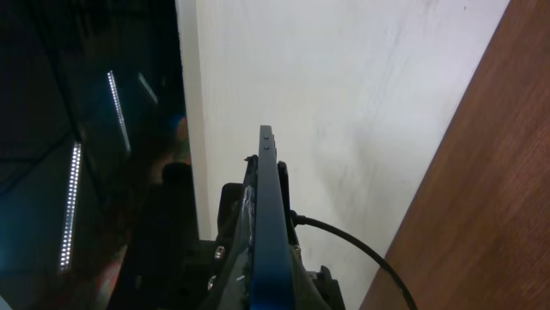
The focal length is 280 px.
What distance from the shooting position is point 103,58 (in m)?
1.306

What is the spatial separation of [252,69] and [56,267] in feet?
8.555

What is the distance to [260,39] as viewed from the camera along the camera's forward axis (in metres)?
0.326

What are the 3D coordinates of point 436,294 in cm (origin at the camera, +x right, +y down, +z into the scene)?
(26.5, 22.7, 44.5)

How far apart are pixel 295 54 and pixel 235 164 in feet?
0.598

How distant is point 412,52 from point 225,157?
0.290 meters

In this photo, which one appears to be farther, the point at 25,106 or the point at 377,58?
the point at 25,106

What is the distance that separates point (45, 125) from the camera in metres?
1.478

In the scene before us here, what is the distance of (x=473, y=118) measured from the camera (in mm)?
382

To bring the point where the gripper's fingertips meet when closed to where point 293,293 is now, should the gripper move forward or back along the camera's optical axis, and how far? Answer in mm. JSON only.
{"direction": "back", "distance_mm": 34}

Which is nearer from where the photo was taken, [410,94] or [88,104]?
[410,94]

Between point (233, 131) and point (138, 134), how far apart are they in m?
1.354

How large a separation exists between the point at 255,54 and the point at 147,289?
3.953 ft

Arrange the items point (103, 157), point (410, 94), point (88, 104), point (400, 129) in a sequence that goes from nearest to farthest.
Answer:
point (410, 94) → point (400, 129) → point (88, 104) → point (103, 157)

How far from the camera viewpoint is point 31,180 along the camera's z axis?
1.666m

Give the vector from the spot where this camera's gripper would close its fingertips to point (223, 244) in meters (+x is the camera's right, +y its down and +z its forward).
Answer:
(-0.029, 0.019, 0.071)

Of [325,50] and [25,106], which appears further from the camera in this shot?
[25,106]

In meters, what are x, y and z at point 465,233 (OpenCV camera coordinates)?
(0.273, 0.113, 0.391)

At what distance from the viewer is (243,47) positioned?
1.080 feet

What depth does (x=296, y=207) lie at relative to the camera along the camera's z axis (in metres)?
0.491

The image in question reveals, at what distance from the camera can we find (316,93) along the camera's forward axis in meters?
0.373

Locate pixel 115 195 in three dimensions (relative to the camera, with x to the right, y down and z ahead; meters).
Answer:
(-1.012, 0.264, 1.788)

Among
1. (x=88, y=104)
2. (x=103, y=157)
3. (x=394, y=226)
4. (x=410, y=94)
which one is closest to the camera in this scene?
(x=410, y=94)

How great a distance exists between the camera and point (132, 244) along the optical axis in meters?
1.290

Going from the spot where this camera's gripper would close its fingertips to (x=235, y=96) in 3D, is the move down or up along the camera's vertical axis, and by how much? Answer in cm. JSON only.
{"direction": "up", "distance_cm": 11.0}

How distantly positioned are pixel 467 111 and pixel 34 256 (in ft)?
8.938

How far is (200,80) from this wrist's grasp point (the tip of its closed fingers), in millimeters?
297
